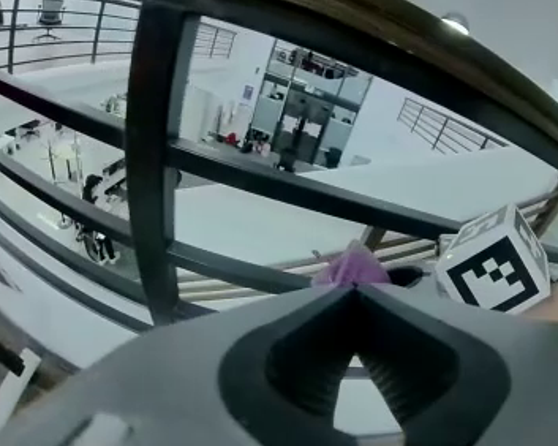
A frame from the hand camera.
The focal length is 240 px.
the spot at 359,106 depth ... 678.3 cm
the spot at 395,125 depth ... 641.8 cm
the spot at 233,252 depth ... 248.4 cm
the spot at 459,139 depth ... 341.1 cm
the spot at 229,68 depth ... 653.1 cm
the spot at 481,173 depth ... 157.0 cm
